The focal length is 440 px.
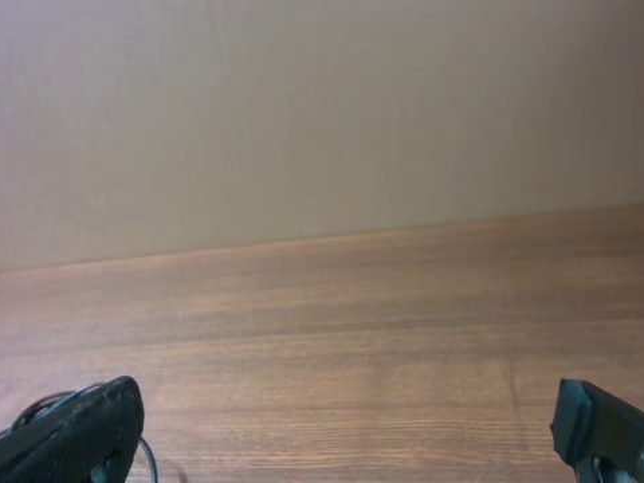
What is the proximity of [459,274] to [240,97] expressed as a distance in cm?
36.0

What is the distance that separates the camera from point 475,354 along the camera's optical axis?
36.4 cm

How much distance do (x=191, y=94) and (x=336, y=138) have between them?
20.0 cm

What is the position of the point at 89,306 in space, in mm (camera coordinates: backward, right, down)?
(-588, -301, 85)

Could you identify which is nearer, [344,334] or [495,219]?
[344,334]

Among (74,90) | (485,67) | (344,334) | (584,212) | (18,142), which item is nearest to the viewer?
(344,334)

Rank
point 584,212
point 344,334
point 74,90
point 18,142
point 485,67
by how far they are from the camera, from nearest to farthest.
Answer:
point 344,334, point 485,67, point 584,212, point 74,90, point 18,142

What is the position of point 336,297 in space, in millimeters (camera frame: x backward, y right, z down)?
(-491, 17, 63)

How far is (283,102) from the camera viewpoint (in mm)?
575

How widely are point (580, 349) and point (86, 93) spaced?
2.165 ft

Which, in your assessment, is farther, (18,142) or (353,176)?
(18,142)

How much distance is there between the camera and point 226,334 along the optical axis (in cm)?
46.7

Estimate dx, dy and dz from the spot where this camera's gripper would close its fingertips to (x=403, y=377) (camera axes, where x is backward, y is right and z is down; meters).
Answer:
(-0.262, 0.061, 0.078)

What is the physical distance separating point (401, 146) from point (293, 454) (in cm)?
40.7

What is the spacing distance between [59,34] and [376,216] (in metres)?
0.476

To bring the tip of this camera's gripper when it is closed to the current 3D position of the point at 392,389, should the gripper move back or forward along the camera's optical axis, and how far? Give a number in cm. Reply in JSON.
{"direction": "forward", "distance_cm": 25.3}

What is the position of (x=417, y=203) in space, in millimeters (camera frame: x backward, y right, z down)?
(-611, 138, -54)

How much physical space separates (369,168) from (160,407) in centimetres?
38.3

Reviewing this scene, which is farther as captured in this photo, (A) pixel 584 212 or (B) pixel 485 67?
(A) pixel 584 212

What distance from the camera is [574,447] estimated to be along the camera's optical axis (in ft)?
0.283

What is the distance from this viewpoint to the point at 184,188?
2.141 feet

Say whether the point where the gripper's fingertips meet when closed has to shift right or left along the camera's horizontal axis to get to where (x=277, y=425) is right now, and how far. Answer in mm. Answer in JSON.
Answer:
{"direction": "left", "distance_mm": 41}

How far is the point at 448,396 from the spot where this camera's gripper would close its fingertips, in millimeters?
266

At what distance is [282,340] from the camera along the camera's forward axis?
0.437 meters

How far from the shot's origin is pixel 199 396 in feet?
1.273

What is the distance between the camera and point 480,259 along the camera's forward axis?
0.504m

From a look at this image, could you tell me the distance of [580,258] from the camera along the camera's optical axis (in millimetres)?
465
